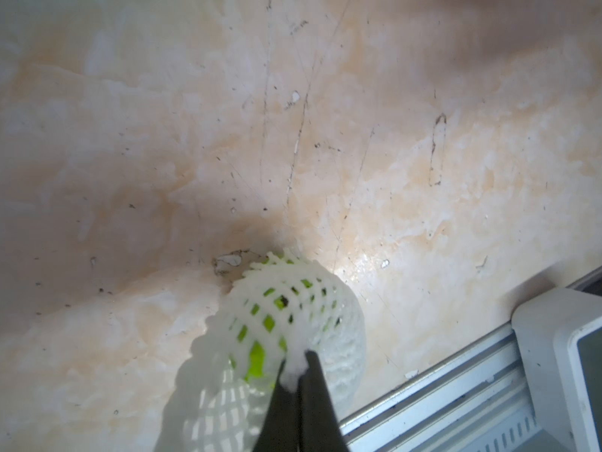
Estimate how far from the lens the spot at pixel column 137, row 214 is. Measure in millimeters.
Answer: about 163 mm
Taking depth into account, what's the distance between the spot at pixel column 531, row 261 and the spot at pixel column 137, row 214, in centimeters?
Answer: about 35.5 cm
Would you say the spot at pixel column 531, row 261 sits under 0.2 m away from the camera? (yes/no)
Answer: no
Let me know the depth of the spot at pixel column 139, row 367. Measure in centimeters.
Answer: about 17.2 cm
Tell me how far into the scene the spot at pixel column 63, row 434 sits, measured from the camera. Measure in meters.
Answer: about 0.163 m
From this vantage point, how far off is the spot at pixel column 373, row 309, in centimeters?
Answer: about 21.7 cm
